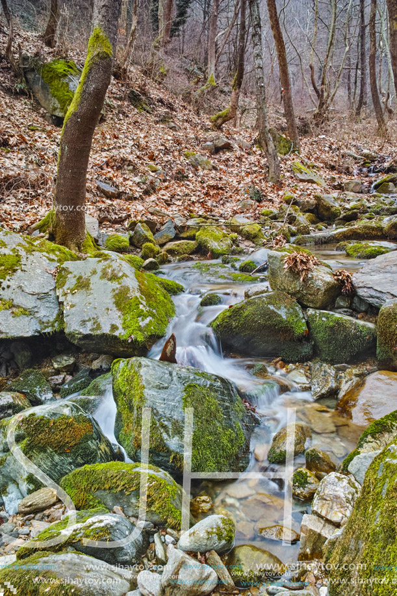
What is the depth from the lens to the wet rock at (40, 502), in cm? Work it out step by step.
Edge pixels: (18, 512), (56, 491)
Actual size across the view ≈ 36.1 cm
Apparent size = √((56 − 18)² + (512 − 491)²) = 43 px
Focal length ≈ 330 px
Depth = focal length × actual size / apparent size = 330 × 36.1 / 43 = 277.0 cm
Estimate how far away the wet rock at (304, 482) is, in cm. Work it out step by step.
Edge pixels: (306, 468), (306, 501)
Actual size across the view ≈ 30.6 cm
Apparent size = 501 − 468 = 33 px
Depth = focal length × actual size / apparent size = 330 × 30.6 / 33 = 306.0 cm
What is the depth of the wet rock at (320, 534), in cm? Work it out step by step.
Edge pixels: (312, 514), (312, 559)
Actual size across the view ≈ 32.3 cm
Apparent size = 559 − 514 = 45 px
Depth = focal length × actual size / apparent size = 330 × 32.3 / 45 = 236.9 cm
